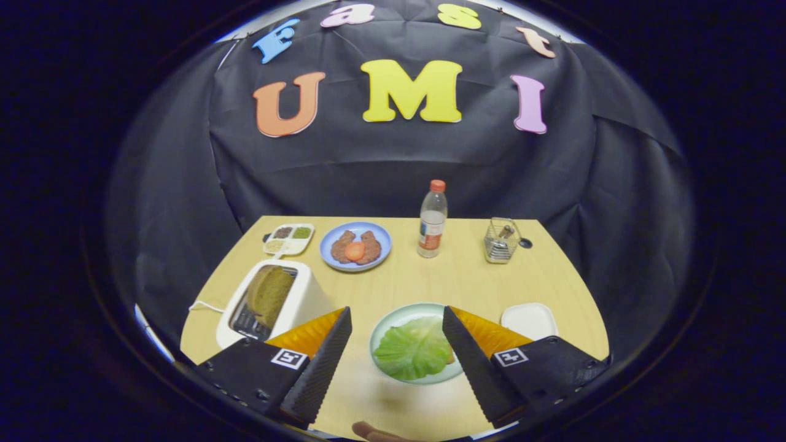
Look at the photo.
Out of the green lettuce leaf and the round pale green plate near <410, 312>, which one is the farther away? round pale green plate
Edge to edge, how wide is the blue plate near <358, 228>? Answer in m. 0.210
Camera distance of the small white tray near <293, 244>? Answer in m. 0.540
